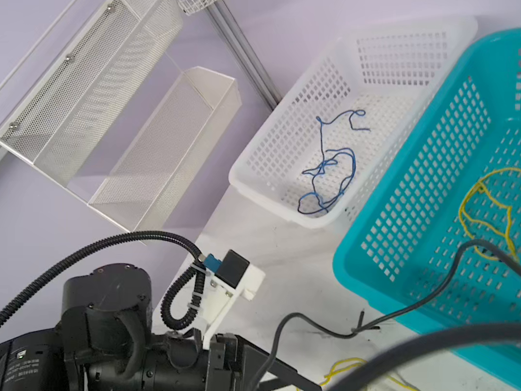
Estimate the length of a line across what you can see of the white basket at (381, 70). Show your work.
True size: about 35.5 cm
Edges: (278, 215), (405, 21)
Size in pixels = sqrt((405 - 278)^2 + (215 - 21)^2) = 232 px
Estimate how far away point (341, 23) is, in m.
0.596
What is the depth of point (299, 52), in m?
0.708
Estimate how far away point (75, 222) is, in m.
0.626
